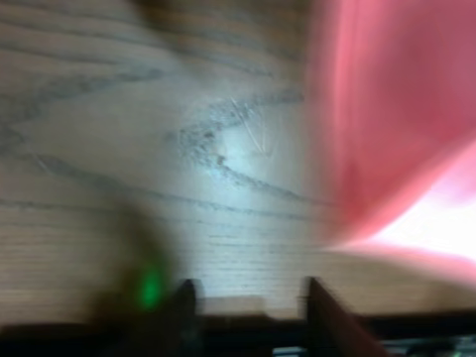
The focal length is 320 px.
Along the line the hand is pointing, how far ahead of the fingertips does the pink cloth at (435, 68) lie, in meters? 0.083
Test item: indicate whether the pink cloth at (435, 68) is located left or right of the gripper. right
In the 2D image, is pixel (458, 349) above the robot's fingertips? no
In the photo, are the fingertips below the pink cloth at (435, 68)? yes
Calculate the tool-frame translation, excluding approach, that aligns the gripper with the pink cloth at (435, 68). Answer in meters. 0.089 to the right and 0.053 up
